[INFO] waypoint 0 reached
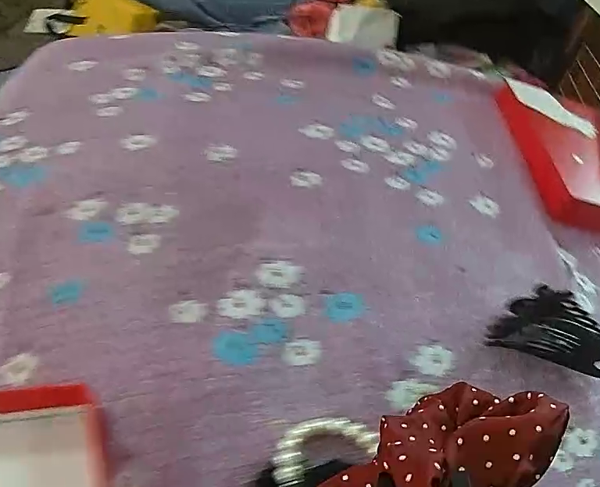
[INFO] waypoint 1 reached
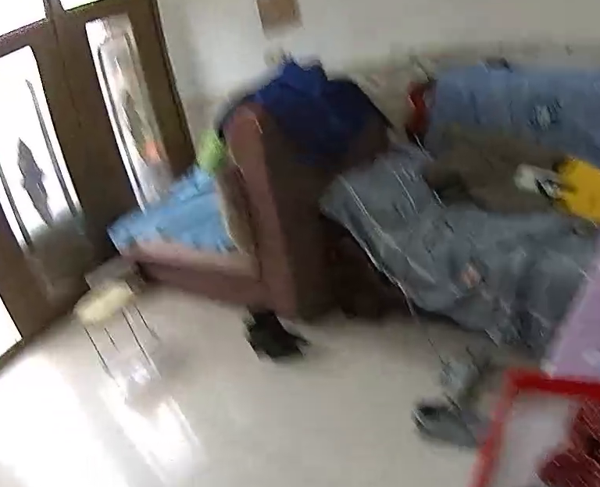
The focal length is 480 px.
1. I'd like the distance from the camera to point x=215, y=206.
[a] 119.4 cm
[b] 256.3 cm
b
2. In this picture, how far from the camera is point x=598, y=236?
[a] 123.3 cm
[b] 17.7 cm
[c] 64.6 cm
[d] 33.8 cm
a
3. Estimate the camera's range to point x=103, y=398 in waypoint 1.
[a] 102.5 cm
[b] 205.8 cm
b
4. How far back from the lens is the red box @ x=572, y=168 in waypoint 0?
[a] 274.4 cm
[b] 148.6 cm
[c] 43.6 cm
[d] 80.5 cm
c
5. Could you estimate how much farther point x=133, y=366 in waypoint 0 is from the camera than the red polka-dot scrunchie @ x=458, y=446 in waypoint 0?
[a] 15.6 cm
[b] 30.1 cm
a
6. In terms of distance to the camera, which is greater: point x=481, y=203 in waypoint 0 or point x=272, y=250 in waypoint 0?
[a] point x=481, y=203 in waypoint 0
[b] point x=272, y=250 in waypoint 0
a
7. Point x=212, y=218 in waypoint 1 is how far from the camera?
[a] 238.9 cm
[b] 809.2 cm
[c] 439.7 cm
a
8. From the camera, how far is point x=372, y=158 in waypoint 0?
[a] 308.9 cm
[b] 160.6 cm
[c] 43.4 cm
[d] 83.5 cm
c
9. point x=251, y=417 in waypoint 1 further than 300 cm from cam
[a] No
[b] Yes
a
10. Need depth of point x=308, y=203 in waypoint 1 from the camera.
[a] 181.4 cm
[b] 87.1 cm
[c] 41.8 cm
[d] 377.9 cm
a
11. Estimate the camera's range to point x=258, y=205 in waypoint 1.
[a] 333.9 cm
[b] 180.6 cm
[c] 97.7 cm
b
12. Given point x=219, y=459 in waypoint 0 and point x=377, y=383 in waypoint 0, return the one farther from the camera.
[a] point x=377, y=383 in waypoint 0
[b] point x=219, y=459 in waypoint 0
a
